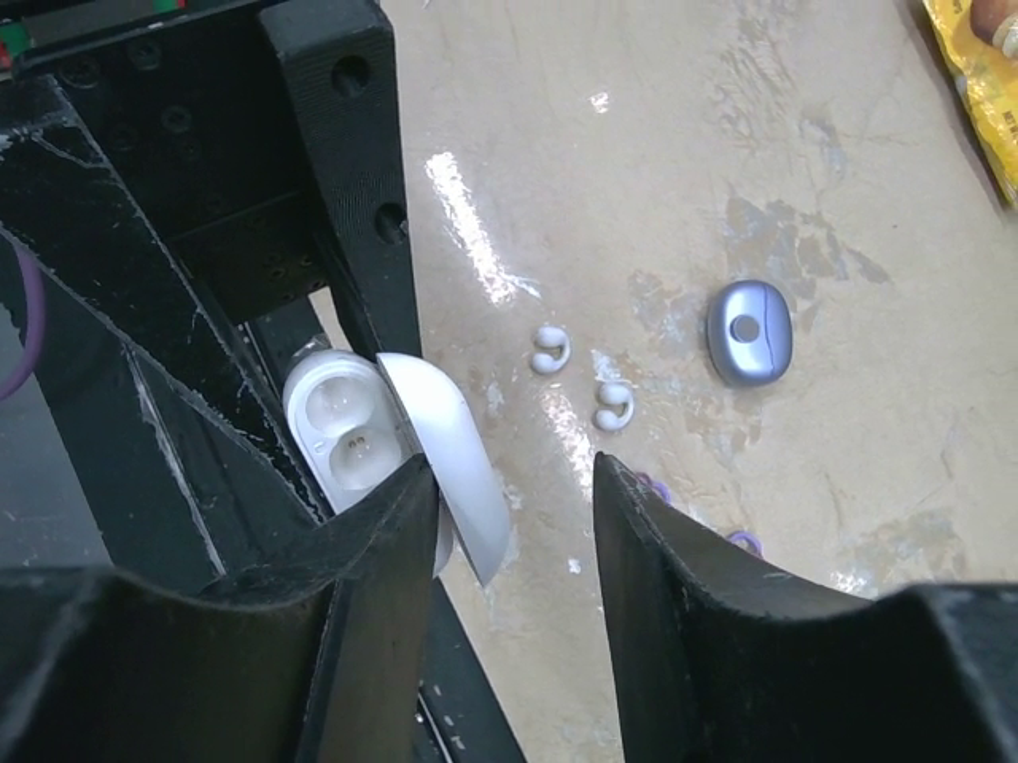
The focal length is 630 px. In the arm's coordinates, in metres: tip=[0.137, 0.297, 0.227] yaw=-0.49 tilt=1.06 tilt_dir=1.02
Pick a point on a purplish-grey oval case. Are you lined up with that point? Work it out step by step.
Purplish-grey oval case: at (748, 331)
Where the gripper would land if lowered vertically: (482, 487)
Gap right in the image ≈ 0.149 m
Gap up in the image ≈ 0.088 m
Image right, in the arm's axes = (cos(yaw), sin(yaw)) = (cos(-0.49), sin(-0.49)) = (0.882, -0.471)
Image up, in the arm's axes = (-sin(yaw), cos(yaw)) = (0.471, 0.882)
Move = gap right * image right + gap up * image up = 0.149 * (0.882, -0.471) + 0.088 * (0.471, 0.882) = (0.173, 0.007) m
New position = tip + move = (0.137, 0.297) + (0.173, 0.007) = (0.310, 0.304) m
Distance to move = sqrt(0.173^2 + 0.007^2) = 0.173 m
Lined up (within 0.02 m)? 0.173 >= 0.02, so no
